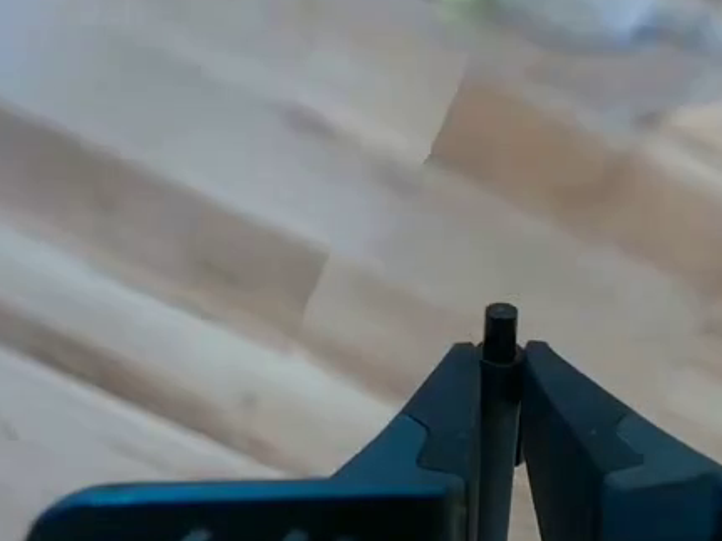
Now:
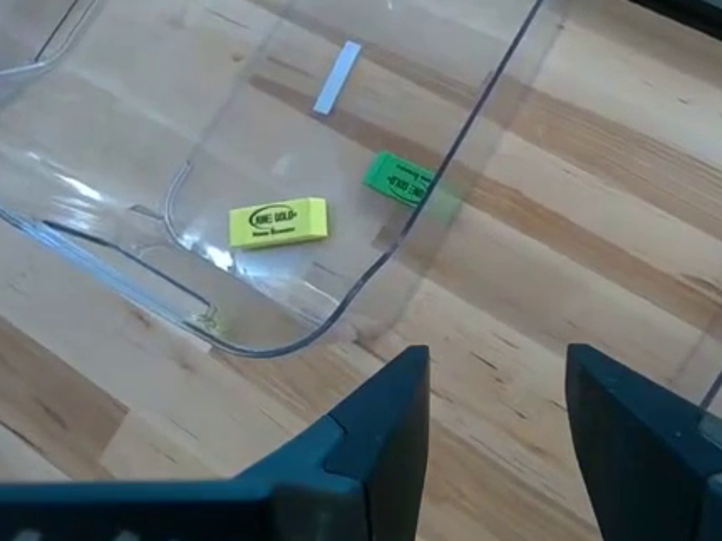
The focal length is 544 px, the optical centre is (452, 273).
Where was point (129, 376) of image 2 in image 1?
[315, 206]
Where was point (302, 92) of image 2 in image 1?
out of view
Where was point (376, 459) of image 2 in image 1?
on the gripper
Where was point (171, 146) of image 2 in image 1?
out of view
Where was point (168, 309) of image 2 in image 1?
[350, 104]
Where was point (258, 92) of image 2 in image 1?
out of view
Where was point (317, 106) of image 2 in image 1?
out of view
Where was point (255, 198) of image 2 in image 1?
out of view
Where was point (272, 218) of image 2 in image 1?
out of view
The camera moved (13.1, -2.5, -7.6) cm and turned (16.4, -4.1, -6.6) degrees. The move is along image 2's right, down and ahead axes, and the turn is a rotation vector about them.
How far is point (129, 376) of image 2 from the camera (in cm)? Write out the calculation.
In image 1: (315, 206)
Lens distortion: small
Without the rotation = (315, 206) rotated by (-16.4, 4.1, 6.6) degrees = (355, 349)
Disparity in x = 355 − 129 = 226 px
Pixels from centre = 355 − 452 = -97 px
Depth = (focal length × move right − pixels from centre × move ahead) ÷ disparity = (544 × 13.1 − (-97) × (-7.6)) ÷ 226 = (7126.4 − 737.2) ÷ 226 = 6389.2 ÷ 226 = 28.3 cm
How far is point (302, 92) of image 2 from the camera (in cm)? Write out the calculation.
In image 1: out of view, so can't triangulate
Depth by eye ≈ 30.1 cm
